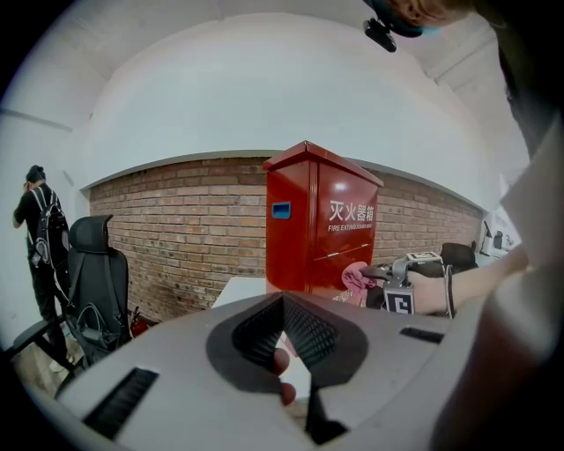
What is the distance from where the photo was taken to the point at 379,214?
0.75 meters

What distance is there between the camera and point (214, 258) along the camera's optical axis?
0.76 meters

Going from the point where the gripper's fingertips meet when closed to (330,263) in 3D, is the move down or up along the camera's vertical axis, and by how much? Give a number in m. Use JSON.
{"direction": "down", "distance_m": 0.033}

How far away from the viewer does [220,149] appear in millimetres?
551

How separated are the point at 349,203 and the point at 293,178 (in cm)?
15.1

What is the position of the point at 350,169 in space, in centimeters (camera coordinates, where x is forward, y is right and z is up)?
(27.7, 16.3, 13.3)

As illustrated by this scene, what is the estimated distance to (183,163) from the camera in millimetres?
679

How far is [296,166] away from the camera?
0.843ft

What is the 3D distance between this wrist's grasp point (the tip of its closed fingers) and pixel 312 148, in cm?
22.2

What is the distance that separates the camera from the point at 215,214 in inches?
28.62

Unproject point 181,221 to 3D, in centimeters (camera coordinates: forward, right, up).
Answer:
(72.6, -62.4, 2.9)

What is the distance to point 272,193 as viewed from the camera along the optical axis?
34.7 centimetres

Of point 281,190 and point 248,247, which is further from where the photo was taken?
point 248,247

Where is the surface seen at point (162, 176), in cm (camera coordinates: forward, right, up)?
(68.3, -78.0, 33.0)

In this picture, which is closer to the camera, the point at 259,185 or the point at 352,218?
the point at 352,218

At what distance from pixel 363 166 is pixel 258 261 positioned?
0.81 metres

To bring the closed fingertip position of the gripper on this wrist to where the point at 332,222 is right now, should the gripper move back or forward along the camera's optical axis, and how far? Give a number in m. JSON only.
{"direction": "forward", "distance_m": 0.164}

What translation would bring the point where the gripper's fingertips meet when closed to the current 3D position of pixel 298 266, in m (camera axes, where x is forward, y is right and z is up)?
(0.157, 0.029, -0.030)

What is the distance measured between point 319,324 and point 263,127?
2.343ft

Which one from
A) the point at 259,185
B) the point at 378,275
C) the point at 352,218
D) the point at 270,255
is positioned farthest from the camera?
the point at 259,185

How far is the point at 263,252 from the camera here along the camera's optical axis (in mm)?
757

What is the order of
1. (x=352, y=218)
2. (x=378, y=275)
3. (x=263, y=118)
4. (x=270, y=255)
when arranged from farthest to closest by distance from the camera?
1. (x=263, y=118)
2. (x=270, y=255)
3. (x=352, y=218)
4. (x=378, y=275)

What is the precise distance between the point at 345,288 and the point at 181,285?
3.387 ft

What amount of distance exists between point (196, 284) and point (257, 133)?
0.99m

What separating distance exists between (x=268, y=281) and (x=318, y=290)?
7.03 inches

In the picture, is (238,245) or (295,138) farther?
(238,245)

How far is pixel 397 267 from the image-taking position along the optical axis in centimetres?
20.6
